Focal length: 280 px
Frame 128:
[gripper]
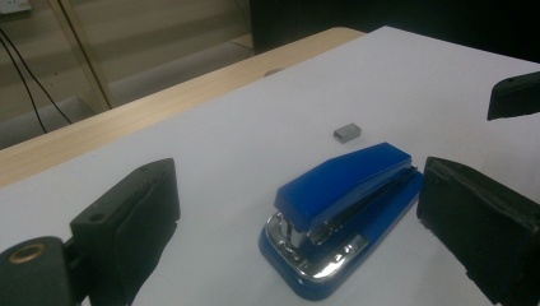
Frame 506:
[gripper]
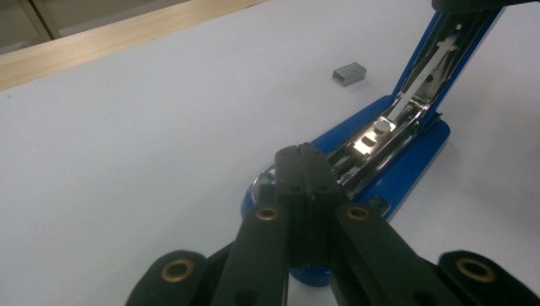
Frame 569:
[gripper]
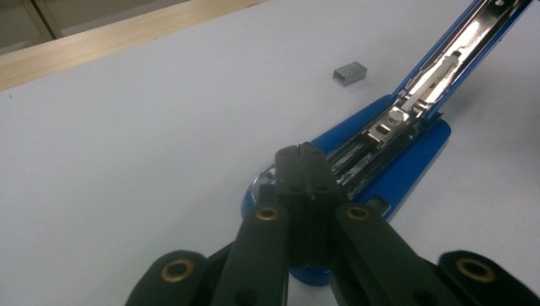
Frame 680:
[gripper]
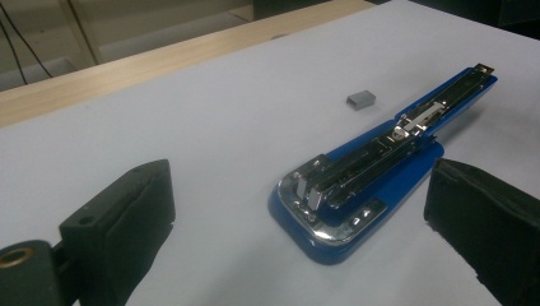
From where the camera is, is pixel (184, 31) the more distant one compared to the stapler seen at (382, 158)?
yes

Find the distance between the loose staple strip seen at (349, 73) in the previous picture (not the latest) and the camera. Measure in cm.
~20.9 cm

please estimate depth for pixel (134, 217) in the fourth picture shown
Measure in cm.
~6.9 cm

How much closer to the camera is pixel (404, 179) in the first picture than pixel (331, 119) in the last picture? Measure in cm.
3.2 cm

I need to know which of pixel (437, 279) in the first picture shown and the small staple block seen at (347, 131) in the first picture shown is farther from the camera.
the small staple block seen at (347, 131) in the first picture shown

